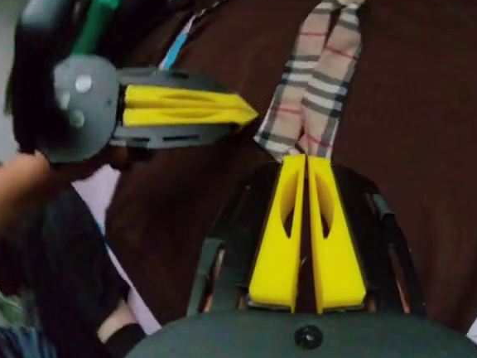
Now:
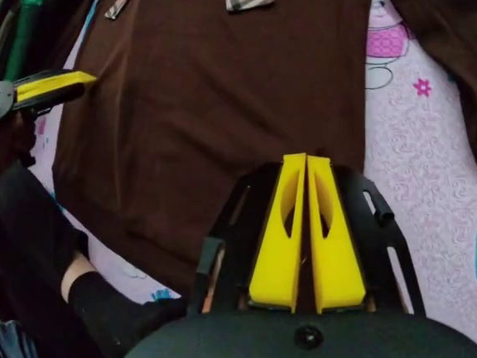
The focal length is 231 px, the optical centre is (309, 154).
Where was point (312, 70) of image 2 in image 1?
[434, 310]
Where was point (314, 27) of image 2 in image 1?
[454, 266]
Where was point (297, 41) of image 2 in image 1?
[433, 276]
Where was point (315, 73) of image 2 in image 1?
[436, 314]
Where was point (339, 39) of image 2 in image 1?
[470, 286]
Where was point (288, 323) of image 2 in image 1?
on the gripper
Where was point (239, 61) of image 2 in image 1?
hidden
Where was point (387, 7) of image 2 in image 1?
out of view
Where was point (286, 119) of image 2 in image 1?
hidden
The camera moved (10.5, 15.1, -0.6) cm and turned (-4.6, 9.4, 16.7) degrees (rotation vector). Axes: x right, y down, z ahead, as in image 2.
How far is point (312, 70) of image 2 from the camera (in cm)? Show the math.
In image 1: (434, 310)
Lens distortion: too large to triangulate
Depth ≈ 18.0 cm
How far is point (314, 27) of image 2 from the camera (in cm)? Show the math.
In image 1: (454, 266)
Lens distortion: too large to triangulate
Depth ≈ 18.2 cm
